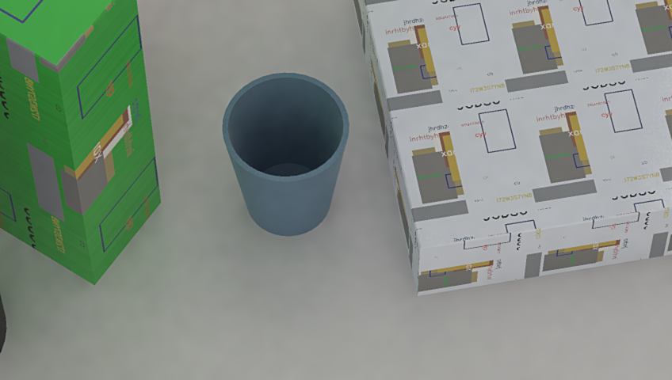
Prompt: What distance separates the cup seen at (x=286, y=144) from the camera? In m, please. Use a full sentence.
Response: The z-distance from the camera to the cup seen at (x=286, y=144) is 1.49 m.

Prompt: what is distance between the cup seen at (x=286, y=144) and the spot at (x=378, y=111)
In m, please. Use a full sentence.
Response: The cup seen at (x=286, y=144) and the spot at (x=378, y=111) are 0.06 m apart.

Prompt: Say how far the spot at (x=505, y=44) is from the spot at (x=9, y=108). In m, please. Use a full sentence.
Response: The Euclidean distance from the spot at (x=505, y=44) to the spot at (x=9, y=108) measures 0.28 m.

Prompt: how far away is the spot at (x=178, y=276) from the camera in this shot
In m, please. Use a full sentence.
Response: The spot at (x=178, y=276) is at a depth of 1.47 m.

